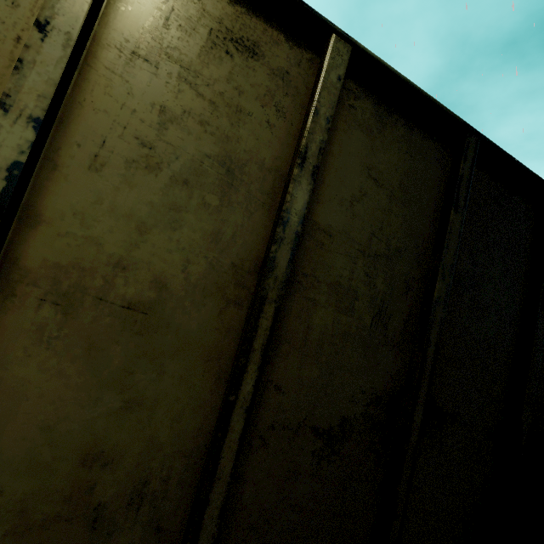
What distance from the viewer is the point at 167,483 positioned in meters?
1.24

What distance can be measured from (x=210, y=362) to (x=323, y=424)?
0.76m

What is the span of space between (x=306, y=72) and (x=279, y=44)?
199 mm

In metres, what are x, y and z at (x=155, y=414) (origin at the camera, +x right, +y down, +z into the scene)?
(-0.53, 0.64, 1.23)

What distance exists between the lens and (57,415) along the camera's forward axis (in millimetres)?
1096

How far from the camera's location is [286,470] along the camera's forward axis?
1.45 metres

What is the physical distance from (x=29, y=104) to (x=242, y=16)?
1.10 m

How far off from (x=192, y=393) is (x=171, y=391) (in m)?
0.10

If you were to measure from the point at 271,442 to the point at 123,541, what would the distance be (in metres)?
0.74

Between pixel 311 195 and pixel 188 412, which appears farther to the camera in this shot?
pixel 311 195

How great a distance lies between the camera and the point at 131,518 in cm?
118

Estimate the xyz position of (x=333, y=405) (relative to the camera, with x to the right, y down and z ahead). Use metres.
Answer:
(0.35, 0.77, 1.56)

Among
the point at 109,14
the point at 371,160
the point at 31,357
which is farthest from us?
the point at 371,160

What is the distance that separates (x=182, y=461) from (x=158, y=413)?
26 centimetres

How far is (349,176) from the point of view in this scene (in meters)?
1.63

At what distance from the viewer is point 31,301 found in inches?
42.2

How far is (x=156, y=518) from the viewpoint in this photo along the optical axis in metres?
1.22

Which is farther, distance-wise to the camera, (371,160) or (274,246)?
(371,160)

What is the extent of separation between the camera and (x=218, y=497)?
1.24 m

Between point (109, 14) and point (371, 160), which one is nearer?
point (109, 14)

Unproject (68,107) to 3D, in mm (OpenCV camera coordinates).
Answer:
(-843, -681, 1127)

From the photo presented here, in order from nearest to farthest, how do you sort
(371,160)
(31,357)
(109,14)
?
(31,357) → (109,14) → (371,160)

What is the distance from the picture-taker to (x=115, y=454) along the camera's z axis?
3.83 feet
